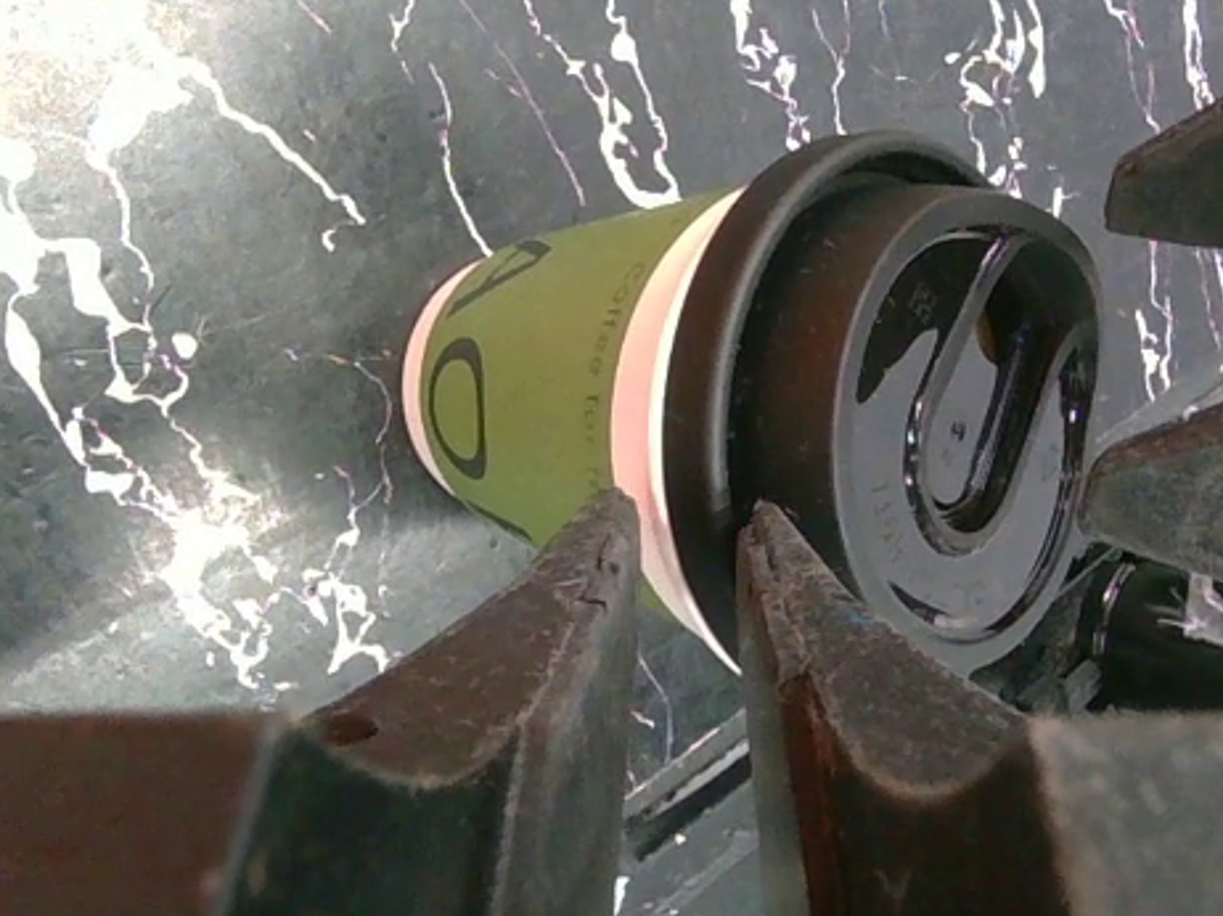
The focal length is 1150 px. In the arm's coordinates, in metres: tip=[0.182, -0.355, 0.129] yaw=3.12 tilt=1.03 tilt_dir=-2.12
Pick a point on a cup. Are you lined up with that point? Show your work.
Cup: pixel (803, 342)
Going straight down, the gripper lands at: (683, 523)
Error right in the picture ~ 0.011 m
Error up in the picture ~ 0.024 m
Picture right, in the arm's axes = (cos(yaw), sin(yaw)) = (cos(3.12), sin(3.12)) = (-1.000, 0.022)
Picture up, in the arm's axes = (-sin(yaw), cos(yaw)) = (-0.022, -1.000)
Move = error right * picture right + error up * picture up = 0.011 * (-1.000, 0.022) + 0.024 * (-0.022, -1.000) = (-0.012, -0.024) m
Target = tip + move = (0.182, -0.355) + (-0.012, -0.024) = (0.170, -0.379) m
Length of the move = sqrt((-0.012)**2 + (-0.024)**2) = 0.027 m
Lined up (within 0.02 m)? 0.027 >= 0.02, so no
